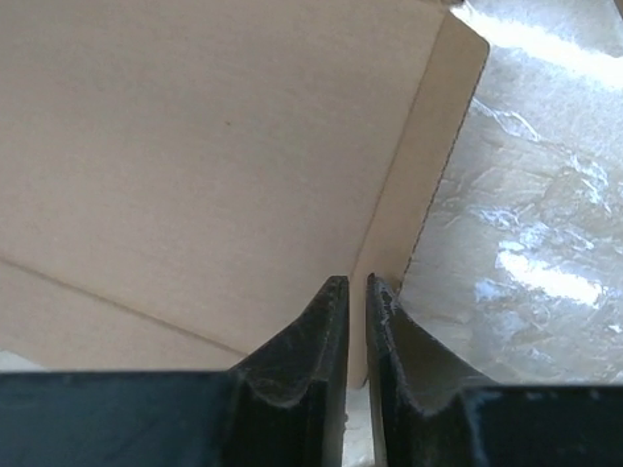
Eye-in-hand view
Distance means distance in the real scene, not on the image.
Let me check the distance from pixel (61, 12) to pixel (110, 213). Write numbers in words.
Seven centimetres

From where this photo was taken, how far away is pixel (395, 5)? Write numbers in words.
Sixteen centimetres

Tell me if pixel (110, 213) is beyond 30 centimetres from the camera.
Nope

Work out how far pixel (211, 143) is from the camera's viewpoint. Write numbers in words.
Eighteen centimetres

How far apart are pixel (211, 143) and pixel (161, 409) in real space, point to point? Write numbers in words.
Fifteen centimetres

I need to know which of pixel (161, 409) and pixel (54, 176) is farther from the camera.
Pixel (54, 176)

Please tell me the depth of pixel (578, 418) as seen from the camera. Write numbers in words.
Three centimetres

